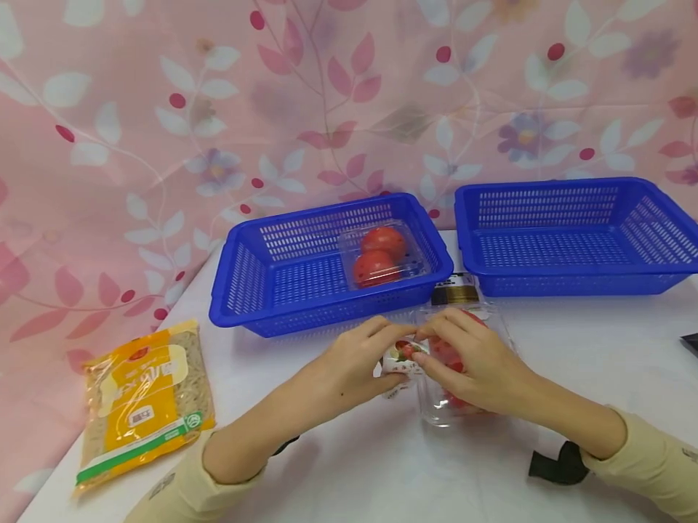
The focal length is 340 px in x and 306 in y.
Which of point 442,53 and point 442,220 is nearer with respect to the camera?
point 442,53

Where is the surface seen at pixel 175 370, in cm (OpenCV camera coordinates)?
(-24.3, 17.2, 52.0)

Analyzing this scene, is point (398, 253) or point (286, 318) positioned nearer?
point (286, 318)

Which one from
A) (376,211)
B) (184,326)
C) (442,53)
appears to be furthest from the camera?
(376,211)

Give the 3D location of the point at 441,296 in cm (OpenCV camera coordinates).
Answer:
(15.2, 6.3, 54.0)

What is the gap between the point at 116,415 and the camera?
0.481m

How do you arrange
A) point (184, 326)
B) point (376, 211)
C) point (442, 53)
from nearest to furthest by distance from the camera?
point (442, 53) < point (184, 326) < point (376, 211)

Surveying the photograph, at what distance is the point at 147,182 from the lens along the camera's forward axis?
570mm

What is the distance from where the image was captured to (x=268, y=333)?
1.780 feet

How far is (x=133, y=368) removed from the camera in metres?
0.536

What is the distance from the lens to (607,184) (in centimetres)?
56.5

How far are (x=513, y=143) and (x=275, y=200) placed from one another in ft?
1.576

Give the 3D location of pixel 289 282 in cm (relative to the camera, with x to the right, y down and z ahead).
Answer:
(-10.9, 4.4, 65.9)

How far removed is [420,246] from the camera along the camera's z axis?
567 mm

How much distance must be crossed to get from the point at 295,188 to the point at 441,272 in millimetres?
378

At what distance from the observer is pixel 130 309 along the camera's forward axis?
0.601 meters

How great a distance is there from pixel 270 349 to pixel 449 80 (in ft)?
1.812

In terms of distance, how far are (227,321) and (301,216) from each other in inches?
10.54

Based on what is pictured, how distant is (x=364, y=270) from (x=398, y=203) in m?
0.195

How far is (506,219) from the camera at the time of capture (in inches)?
25.43

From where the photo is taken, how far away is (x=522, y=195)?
60.5cm

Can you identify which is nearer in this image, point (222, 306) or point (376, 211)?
point (222, 306)

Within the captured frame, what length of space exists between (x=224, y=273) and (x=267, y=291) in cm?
10.7
